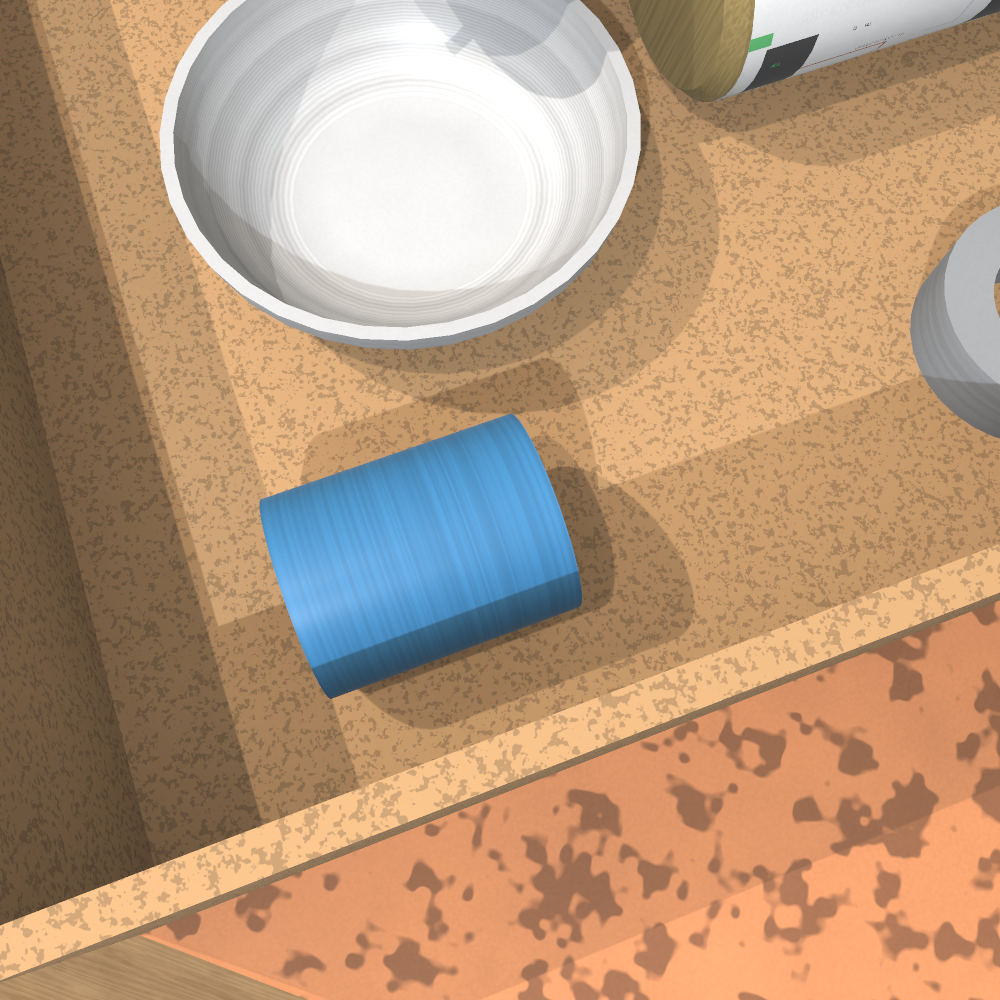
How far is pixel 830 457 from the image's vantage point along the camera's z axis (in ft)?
0.752

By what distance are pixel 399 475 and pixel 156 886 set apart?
0.269 ft

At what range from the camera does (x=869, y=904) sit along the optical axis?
0.203 metres

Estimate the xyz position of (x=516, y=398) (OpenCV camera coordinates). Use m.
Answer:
(0.004, -0.024, 0.233)

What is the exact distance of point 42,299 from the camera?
0.240m

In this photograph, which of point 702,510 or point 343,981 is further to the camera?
point 702,510

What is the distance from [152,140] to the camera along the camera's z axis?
25.4 cm

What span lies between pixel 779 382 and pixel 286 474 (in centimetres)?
11.7

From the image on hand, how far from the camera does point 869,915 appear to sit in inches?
7.97

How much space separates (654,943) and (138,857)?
4.10 inches

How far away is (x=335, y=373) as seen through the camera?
235mm

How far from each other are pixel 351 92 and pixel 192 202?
0.058 meters

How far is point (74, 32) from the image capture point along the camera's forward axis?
264 millimetres

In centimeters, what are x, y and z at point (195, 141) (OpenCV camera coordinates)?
(-7.0, -8.2, 22.8)

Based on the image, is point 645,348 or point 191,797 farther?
point 645,348

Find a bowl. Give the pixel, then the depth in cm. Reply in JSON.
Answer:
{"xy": [400, 160], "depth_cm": 24.8}

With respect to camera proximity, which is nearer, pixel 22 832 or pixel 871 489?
pixel 22 832

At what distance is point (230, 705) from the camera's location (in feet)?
0.694
